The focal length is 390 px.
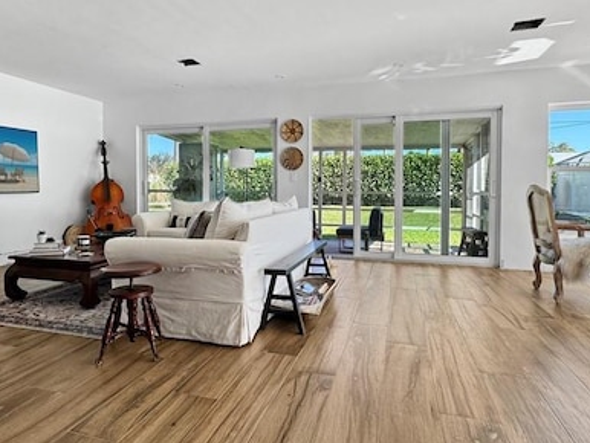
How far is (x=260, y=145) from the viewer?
21.3 ft

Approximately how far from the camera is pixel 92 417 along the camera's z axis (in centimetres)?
180

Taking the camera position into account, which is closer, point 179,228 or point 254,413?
point 254,413

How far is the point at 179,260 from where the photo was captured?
8.69 ft

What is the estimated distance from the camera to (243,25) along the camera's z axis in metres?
3.63

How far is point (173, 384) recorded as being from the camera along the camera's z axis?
2128mm

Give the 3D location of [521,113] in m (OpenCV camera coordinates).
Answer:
(2.96, -1.44, 5.35)

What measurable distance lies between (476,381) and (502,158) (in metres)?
4.02

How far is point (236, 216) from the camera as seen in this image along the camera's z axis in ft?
9.67

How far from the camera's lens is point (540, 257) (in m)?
4.26

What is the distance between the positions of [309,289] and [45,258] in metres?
2.36

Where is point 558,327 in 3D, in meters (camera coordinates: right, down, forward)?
(1.97, 0.79, 3.16)

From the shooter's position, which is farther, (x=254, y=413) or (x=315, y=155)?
(x=315, y=155)

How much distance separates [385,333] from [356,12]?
8.84 feet

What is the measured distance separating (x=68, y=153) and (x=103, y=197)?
0.89m

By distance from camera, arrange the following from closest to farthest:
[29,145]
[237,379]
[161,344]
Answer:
[237,379] < [161,344] < [29,145]

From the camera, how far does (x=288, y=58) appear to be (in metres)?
4.67

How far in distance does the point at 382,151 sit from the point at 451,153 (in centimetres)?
94

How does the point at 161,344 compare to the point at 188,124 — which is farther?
the point at 188,124

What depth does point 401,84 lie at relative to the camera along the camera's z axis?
18.6 ft

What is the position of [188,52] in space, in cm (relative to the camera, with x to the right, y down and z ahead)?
(-123, -194, 435)

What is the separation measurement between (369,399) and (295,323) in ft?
3.82

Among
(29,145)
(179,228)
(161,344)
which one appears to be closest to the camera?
(161,344)
